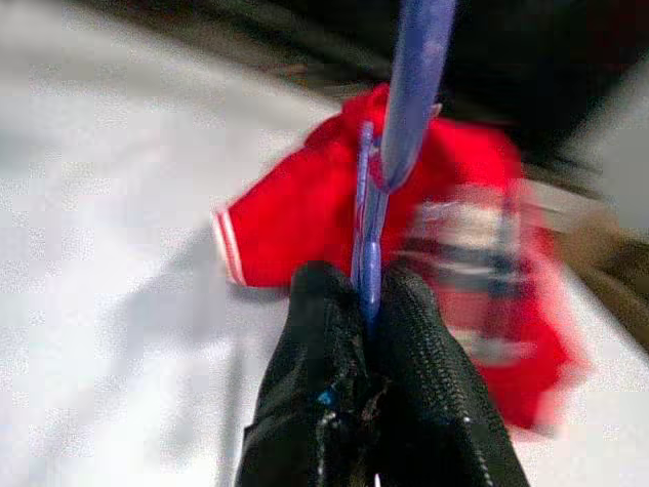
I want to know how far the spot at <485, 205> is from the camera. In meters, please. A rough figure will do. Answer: 0.23 m
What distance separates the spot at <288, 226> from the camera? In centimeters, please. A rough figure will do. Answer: 25 cm
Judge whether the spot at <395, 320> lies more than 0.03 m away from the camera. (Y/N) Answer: Y
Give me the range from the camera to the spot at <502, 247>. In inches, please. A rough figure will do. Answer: 9 in
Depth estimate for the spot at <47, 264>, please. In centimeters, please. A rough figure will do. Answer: 23 cm
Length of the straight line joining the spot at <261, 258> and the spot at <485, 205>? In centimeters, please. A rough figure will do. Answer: 13 cm
